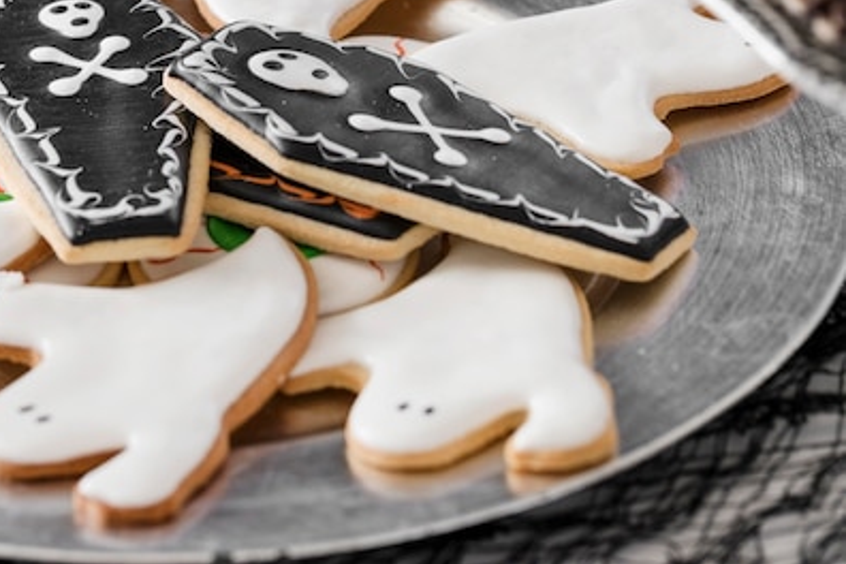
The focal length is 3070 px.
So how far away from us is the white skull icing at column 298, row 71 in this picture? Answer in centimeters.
Around 58.2 centimeters.
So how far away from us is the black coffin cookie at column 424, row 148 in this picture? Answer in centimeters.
Around 56.5 centimeters.
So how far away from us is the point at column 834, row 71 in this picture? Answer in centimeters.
Around 49.2 centimeters.
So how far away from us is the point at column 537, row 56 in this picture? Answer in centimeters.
Around 60.4 centimeters.
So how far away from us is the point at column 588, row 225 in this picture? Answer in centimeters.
Around 55.0 centimeters.
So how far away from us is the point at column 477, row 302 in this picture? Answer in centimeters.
Around 54.6 centimeters.
